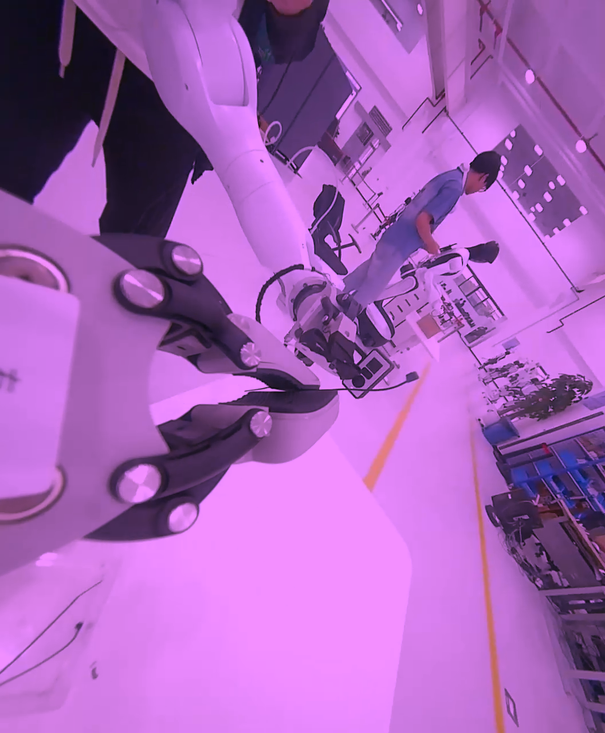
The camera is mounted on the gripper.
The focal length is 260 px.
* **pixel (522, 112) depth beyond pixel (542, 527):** 5 feet
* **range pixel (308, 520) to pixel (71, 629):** 1 foot
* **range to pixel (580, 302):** 17 feet
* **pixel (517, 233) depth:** 17 feet
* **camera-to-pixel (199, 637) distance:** 1 foot
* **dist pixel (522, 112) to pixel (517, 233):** 6 feet
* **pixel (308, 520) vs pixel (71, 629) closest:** pixel (71, 629)
